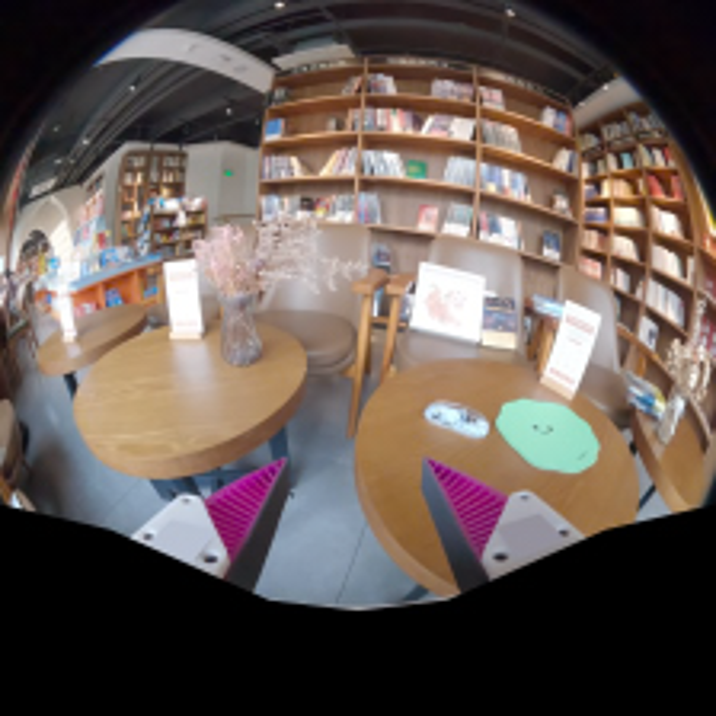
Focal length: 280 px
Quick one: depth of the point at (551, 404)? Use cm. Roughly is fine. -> 51 centimeters.
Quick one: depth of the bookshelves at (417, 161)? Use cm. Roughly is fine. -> 178 centimeters.
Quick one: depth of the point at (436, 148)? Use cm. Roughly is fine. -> 167 centimeters.
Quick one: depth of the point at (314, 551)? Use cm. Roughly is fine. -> 67 centimeters.
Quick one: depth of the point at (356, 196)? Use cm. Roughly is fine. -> 182 centimeters.
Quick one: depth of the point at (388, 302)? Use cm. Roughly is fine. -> 228 centimeters.
